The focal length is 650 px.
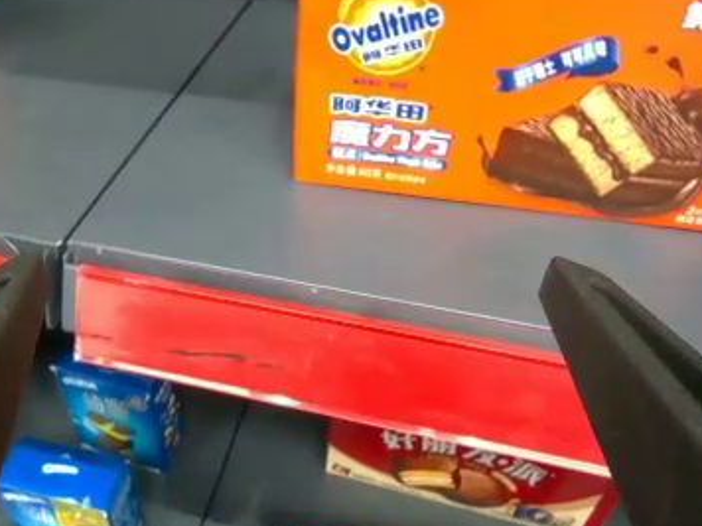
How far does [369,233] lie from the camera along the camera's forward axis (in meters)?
0.274

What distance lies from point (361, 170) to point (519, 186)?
0.066m

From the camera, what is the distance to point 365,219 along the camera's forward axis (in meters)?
0.282

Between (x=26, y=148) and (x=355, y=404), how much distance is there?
0.674 feet

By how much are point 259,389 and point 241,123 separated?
0.505 feet

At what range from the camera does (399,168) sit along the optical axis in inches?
11.39

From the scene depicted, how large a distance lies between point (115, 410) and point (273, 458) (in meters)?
0.175

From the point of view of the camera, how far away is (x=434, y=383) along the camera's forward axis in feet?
0.787

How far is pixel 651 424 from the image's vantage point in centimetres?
9.6

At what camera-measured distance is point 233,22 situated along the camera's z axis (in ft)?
1.476

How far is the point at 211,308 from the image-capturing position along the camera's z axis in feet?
0.787

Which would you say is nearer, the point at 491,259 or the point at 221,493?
the point at 491,259

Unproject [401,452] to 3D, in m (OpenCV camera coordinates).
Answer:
(0.046, 0.178, 0.611)

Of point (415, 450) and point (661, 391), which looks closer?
point (661, 391)

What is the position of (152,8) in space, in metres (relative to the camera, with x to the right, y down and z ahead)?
(-0.143, -0.183, 0.456)

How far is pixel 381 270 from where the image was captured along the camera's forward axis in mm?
255
